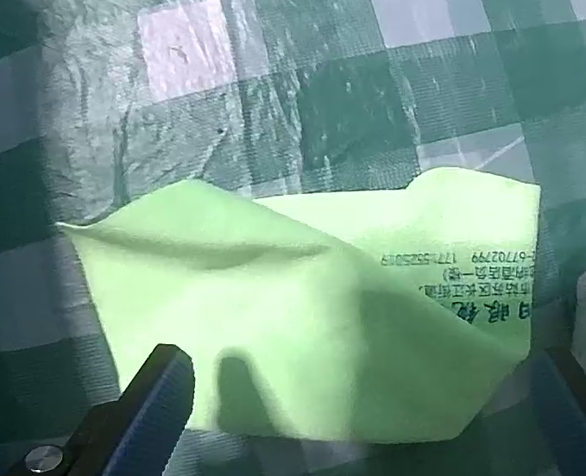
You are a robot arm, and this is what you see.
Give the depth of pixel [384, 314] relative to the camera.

About 5.5 in.

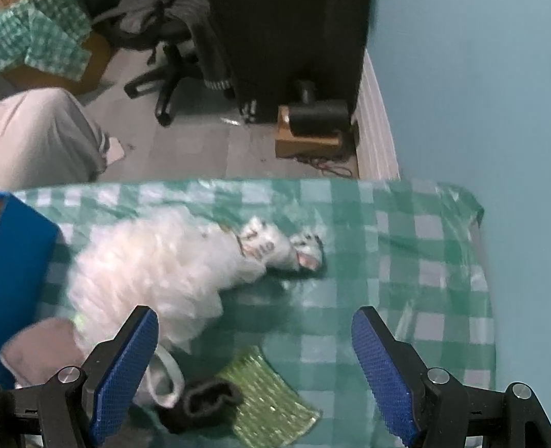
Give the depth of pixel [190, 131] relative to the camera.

About 52.8 in.

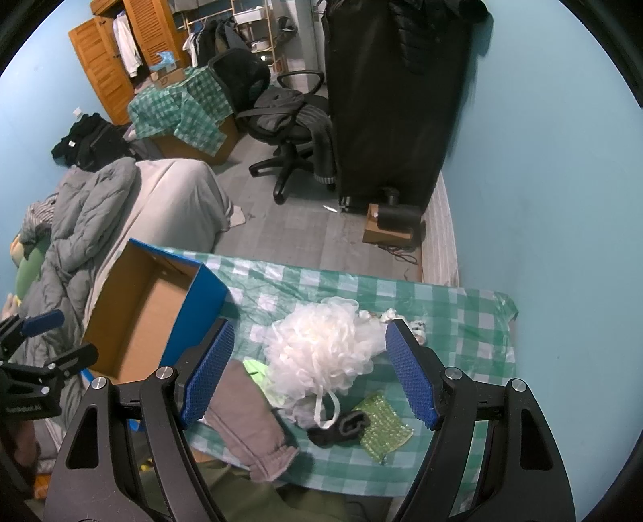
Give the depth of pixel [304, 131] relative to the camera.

About 42.4 in.

